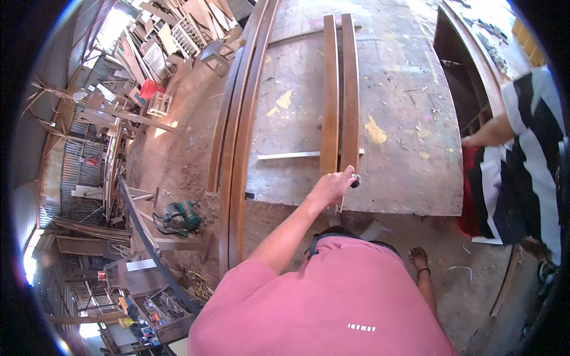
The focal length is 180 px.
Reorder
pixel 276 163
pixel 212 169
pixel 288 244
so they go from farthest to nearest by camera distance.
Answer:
pixel 212 169
pixel 276 163
pixel 288 244

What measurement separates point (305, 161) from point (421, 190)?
0.463 m

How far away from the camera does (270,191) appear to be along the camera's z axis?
2.501 feet

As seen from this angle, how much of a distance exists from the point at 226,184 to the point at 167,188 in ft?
7.594

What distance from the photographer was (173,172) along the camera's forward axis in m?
2.346

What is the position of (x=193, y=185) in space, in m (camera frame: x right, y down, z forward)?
(-1.250, 0.025, 2.067)

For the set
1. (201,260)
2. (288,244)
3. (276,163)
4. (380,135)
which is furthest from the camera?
(201,260)

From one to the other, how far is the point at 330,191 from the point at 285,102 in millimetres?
501

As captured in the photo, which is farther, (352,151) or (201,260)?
(201,260)

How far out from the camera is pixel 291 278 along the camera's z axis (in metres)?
0.307

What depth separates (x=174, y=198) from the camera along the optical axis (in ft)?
7.329

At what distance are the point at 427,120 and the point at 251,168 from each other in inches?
30.67

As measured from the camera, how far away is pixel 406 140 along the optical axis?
1.858 ft

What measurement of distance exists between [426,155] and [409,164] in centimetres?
7.8

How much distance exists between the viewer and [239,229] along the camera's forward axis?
76.2 cm

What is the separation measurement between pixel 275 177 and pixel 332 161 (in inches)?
10.10

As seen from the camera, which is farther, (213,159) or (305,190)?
(213,159)

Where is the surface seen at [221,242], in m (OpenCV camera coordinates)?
(-0.334, 0.281, 0.789)

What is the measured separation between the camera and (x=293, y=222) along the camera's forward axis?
18.13 inches

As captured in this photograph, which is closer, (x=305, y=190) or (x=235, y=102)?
(x=305, y=190)

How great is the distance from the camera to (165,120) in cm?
287.2

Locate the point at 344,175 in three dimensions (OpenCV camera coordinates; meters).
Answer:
(0.147, -0.024, 0.507)

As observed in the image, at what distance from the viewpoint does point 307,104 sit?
0.731 meters
